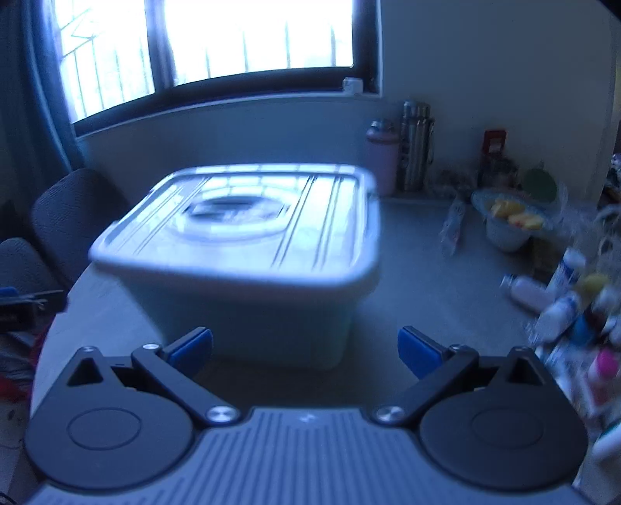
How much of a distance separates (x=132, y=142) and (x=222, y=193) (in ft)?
2.515

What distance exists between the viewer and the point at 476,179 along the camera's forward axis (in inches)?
25.32

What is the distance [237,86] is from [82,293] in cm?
74.7

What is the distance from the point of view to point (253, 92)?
2.610 ft

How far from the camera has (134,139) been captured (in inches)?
31.84

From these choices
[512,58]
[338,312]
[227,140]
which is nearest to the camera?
[338,312]

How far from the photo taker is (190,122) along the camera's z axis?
0.752 metres

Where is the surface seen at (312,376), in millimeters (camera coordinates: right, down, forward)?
(7, 140, 336)

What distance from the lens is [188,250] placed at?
25.3 centimetres

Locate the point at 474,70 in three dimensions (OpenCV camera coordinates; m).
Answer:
(0.412, -0.470, 0.504)

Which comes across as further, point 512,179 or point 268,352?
point 512,179

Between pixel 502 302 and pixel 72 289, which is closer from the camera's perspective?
pixel 502 302

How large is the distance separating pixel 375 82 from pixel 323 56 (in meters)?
0.204

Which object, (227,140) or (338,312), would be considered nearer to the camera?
(338,312)

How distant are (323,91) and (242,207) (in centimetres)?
58.1

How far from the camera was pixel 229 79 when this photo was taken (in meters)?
0.776

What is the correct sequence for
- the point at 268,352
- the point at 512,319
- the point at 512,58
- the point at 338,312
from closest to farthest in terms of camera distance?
the point at 338,312
the point at 268,352
the point at 512,319
the point at 512,58

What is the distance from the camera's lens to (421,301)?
42.1 centimetres

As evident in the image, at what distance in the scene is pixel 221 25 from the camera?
680 millimetres

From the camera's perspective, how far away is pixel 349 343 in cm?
37.1

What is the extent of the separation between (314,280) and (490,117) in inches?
27.68

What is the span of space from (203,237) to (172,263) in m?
0.049

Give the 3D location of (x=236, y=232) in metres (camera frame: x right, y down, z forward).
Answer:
(-0.068, -0.028, 0.273)
